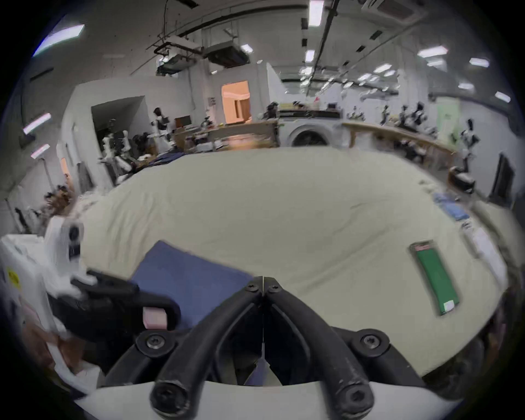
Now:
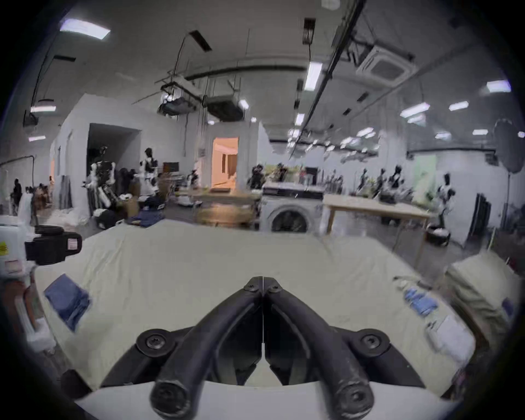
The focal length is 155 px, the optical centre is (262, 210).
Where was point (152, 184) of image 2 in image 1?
[168, 139]
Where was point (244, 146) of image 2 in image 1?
[254, 89]
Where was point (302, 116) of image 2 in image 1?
[311, 52]
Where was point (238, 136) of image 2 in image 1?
[246, 79]
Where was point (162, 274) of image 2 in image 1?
[185, 183]
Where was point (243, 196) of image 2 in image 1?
[259, 123]
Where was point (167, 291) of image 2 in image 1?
[189, 192]
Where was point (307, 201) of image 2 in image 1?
[324, 120]
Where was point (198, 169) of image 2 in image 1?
[211, 117]
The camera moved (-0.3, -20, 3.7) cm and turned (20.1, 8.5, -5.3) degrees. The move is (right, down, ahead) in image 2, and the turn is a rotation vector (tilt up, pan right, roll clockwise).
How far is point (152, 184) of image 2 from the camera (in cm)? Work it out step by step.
In image 1: (168, 139)
Lens distortion: too large to triangulate
Depth ≈ 320.9 cm
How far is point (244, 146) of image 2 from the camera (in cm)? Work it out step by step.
In image 1: (254, 89)
Lens distortion: too large to triangulate
Depth ≈ 603.0 cm
